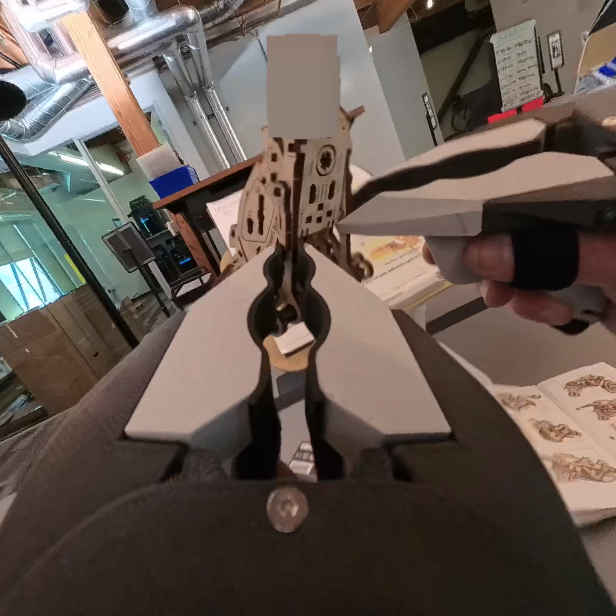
Prompt: Does the surface at (367,211) or the surface at (41,241) sit farther from the camera?
Response: The surface at (41,241), by depth.

Prompt: Camera-to-surface at (405,360) range?
Response: About 3 inches.

Prompt: For this image, determine the depth of the surface at (169,45).
Response: About 102 inches.

Prompt: Which is farther away in this picture, the surface at (443,166) or the surface at (139,415)?
Response: the surface at (443,166)

Prompt: What depth does the camera see the surface at (20,390) at?
Response: It's 165 inches away.

